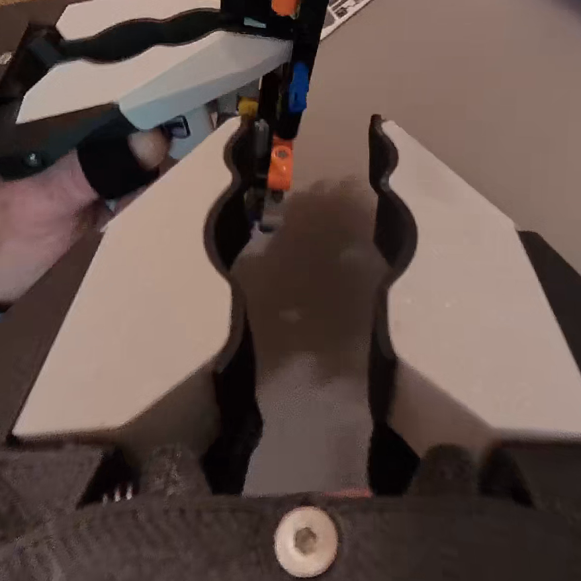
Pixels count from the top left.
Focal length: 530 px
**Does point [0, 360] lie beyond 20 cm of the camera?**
no

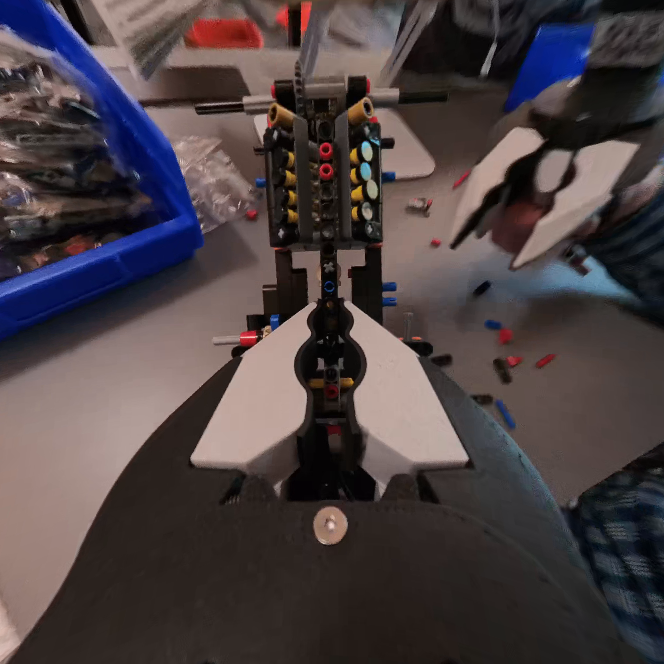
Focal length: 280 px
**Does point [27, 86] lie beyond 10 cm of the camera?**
yes

